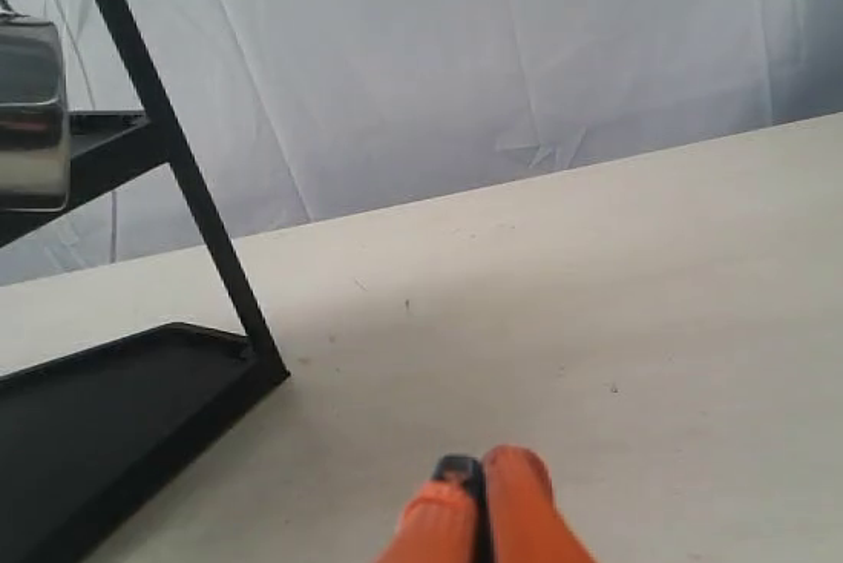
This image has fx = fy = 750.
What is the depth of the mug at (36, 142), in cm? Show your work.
Actual span ≈ 7.5 cm
Edges: (36, 19), (36, 210)
Span in the image = 210 - 19 = 191 px
Distance from the camera = focal length · actual span / span in the image = 750 · 7.5 / 191 = 29.5 cm
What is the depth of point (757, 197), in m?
0.556
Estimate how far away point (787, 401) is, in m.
0.375
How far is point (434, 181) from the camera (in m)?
0.740
